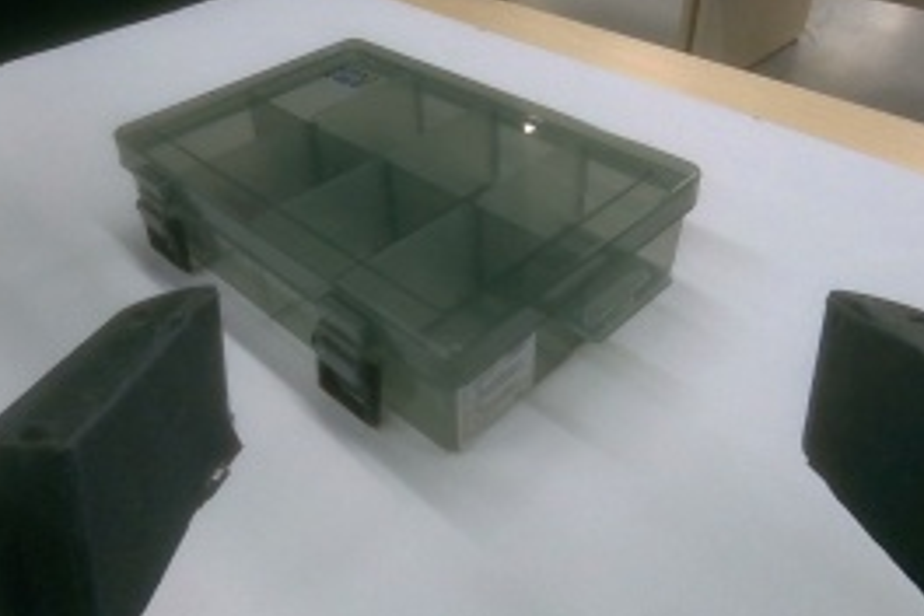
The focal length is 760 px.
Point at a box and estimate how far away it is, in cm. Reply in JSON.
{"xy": [446, 229], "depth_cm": 25.4}
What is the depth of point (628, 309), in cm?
27.5
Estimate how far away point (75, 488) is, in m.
0.065
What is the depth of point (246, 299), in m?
0.292
